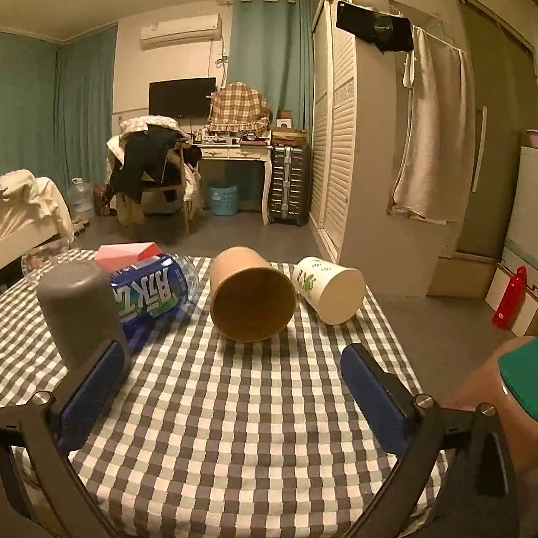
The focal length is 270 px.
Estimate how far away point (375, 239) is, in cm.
117.0
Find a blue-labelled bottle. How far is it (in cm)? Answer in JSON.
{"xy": [151, 294], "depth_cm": 26.9}
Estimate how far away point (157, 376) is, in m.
0.22
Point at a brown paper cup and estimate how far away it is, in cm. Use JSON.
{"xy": [251, 300], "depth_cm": 32.5}
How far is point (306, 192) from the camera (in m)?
2.26
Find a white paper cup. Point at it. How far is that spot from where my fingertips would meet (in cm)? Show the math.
Where the fingertips would meet: at (236, 339), depth: about 12.9 cm
White paper cup: at (333, 290), depth: about 28.0 cm
Ahead = object depth - fingertip depth = 28.0 - 12.9 = 15.1 cm
Right of the fingertips: about 10.9 cm
Down from the fingertips: about -1.0 cm
Total distance = sqrt(ahead^2 + right^2 + down^2) = sqrt(15.1^2 + 10.9^2 + (-1.0)^2) = 18.6 cm
